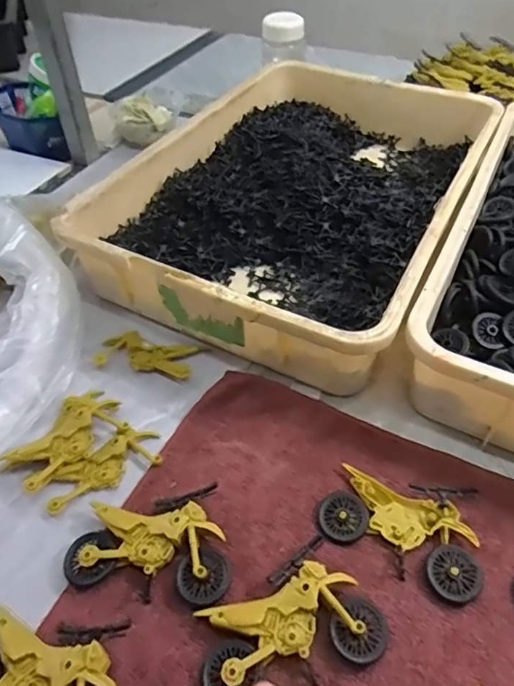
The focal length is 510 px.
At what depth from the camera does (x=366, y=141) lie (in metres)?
0.79

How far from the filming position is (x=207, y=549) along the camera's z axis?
0.37 m

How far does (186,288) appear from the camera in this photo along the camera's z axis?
0.46m

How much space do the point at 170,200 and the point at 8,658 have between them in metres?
0.46

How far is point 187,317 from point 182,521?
0.20 metres

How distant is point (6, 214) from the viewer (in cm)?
50.2

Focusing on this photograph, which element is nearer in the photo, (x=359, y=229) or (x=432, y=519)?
(x=432, y=519)

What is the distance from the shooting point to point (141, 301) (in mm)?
527

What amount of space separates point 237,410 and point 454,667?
9.65 inches

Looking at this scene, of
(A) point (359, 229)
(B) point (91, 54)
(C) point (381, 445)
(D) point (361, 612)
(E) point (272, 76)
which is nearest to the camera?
(D) point (361, 612)

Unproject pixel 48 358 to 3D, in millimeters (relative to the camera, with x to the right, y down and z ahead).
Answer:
(-190, 14, 468)

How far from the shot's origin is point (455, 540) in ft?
1.25

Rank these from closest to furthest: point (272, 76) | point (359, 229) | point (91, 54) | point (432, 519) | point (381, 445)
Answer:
point (432, 519) < point (381, 445) < point (359, 229) < point (272, 76) < point (91, 54)

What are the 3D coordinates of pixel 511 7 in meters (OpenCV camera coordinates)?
(1.143, -1.505, 2.235)

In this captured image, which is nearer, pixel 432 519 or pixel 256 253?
pixel 432 519

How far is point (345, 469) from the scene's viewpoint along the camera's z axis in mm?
424

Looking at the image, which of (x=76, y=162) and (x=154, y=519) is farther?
(x=76, y=162)

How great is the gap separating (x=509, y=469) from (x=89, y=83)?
4.120 feet

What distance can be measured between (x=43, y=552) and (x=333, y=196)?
0.46m

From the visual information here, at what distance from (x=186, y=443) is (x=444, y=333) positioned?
0.27 m

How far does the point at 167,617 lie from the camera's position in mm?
354

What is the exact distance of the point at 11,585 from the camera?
0.38m

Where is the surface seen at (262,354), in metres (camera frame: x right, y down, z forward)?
(0.005, 0.011, 0.489)
